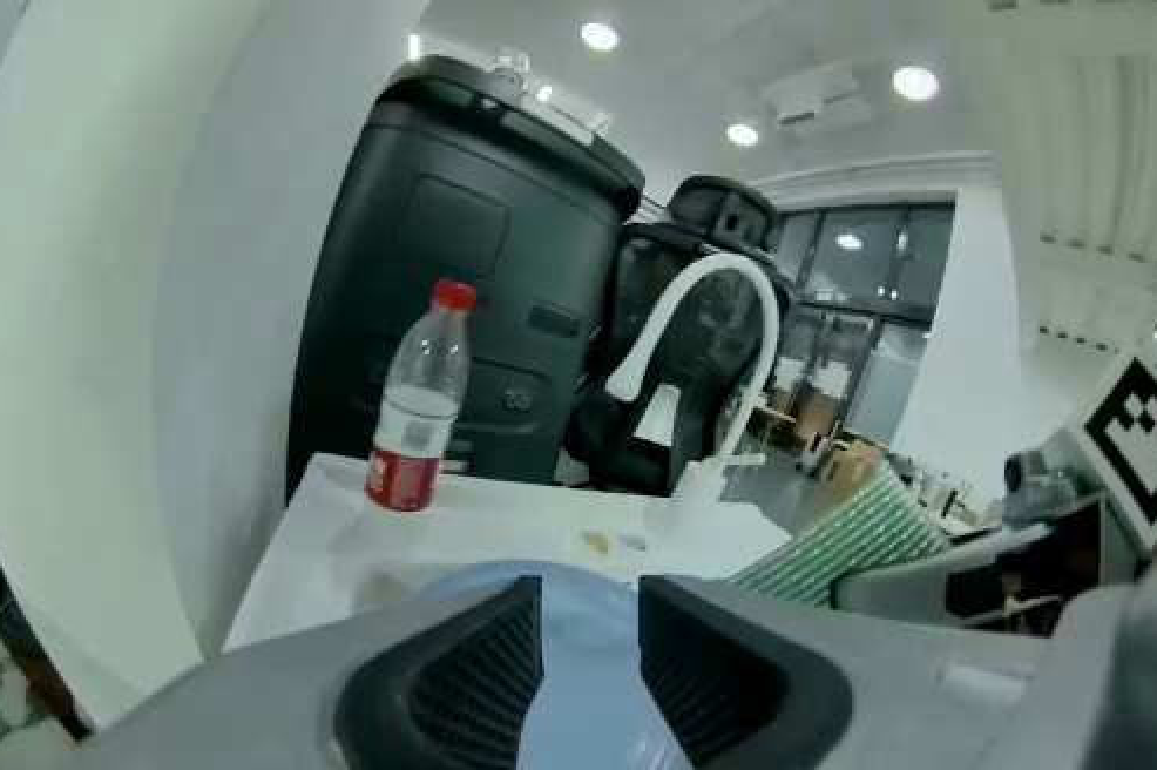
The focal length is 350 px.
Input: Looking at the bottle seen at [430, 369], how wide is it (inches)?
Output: My estimate is 2.4 inches.
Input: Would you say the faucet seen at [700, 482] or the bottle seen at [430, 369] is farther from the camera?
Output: I'd go with the faucet.
